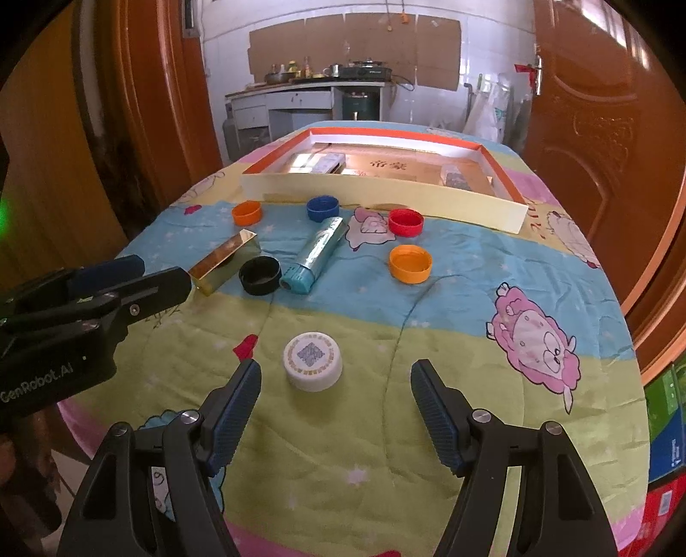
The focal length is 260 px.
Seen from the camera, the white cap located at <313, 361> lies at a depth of 5.0in.
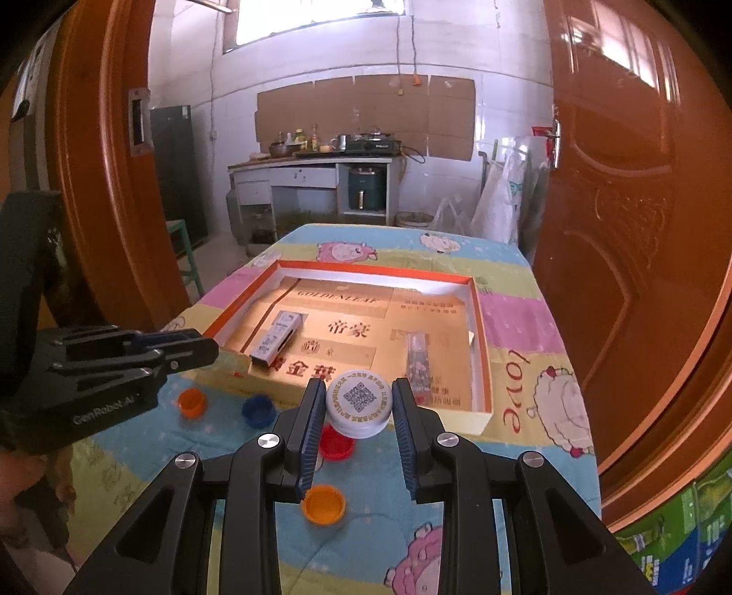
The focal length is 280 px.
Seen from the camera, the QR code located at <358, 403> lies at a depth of 4.5in.
